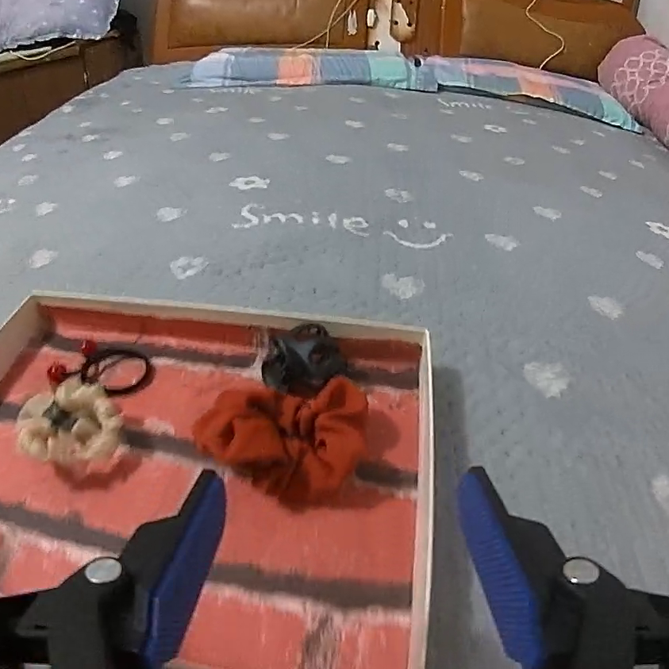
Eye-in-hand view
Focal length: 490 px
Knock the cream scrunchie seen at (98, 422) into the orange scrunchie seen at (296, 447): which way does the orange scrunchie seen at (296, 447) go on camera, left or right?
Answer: Right.
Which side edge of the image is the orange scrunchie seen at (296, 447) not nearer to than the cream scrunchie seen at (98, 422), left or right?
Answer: Left.
